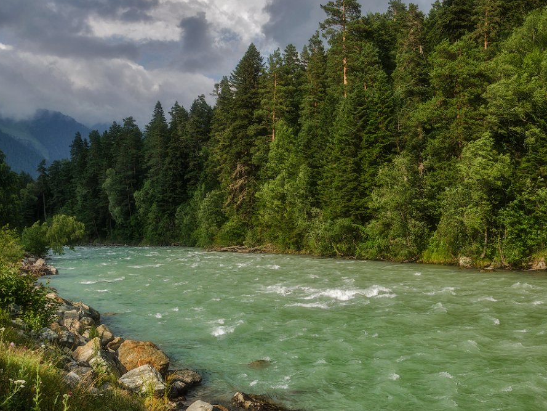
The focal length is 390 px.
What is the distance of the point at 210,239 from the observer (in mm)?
62314

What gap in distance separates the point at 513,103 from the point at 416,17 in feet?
80.6

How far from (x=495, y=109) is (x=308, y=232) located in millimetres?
22516

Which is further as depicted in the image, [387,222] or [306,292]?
[387,222]

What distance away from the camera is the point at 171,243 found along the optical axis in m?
76.5

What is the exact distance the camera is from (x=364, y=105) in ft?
144

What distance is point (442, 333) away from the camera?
1365cm

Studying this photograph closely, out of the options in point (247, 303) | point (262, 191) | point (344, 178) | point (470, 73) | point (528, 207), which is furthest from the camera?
point (262, 191)

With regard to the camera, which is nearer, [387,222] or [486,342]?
[486,342]

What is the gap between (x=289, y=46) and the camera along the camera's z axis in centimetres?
6977

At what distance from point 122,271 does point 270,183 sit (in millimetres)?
23709

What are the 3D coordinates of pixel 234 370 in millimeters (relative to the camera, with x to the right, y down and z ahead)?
(-1126, 4719, 11524)

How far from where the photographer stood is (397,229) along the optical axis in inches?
1389

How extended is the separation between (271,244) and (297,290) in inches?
1197

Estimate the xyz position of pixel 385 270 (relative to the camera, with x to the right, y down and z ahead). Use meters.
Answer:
(8.45, 4.85, 29.71)

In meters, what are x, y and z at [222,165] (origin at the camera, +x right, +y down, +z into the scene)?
(-8.36, -6.62, 64.96)

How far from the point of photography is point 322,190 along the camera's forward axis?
46.6m

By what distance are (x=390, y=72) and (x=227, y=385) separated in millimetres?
59455

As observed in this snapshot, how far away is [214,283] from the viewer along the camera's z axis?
25853 millimetres

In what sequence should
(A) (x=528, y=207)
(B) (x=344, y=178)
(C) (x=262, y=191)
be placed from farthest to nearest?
(C) (x=262, y=191)
(B) (x=344, y=178)
(A) (x=528, y=207)

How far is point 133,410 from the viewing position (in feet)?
24.6

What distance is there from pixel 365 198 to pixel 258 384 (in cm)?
3315
